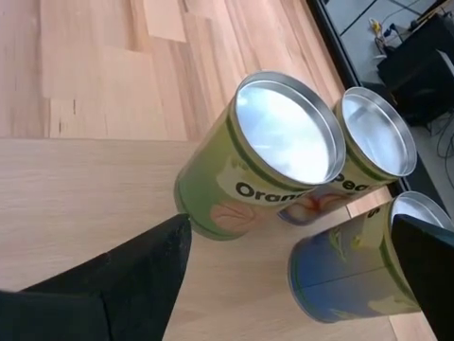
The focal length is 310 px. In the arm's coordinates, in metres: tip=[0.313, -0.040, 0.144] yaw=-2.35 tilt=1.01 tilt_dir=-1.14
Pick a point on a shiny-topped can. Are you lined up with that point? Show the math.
Shiny-topped can: at (346, 275)
Going straight down, the gripper lands at: (197, 284)
Offset right in the picture ≈ 0.075 m
Offset up in the picture ≈ 0.004 m
Picture right, in the arm's axes = (cos(yaw), sin(yaw)) = (cos(-2.35), sin(-2.35)) = (-0.703, -0.711)
Picture up, in the arm's axes = (-sin(yaw), cos(yaw)) = (0.711, -0.703)
Move = offset right × picture right + offset up × picture up = 0.075 × (-0.703, -0.711) + 0.004 × (0.711, -0.703) = (-0.050, -0.056) m
New position = tip + move = (0.313, -0.040) + (-0.050, -0.056) = (0.263, -0.096) m
Length of the move = √((-0.050)² + (-0.056)²) = 0.075 m
Lined up (within 0.02 m)? 0.075 ≥ 0.02, so no
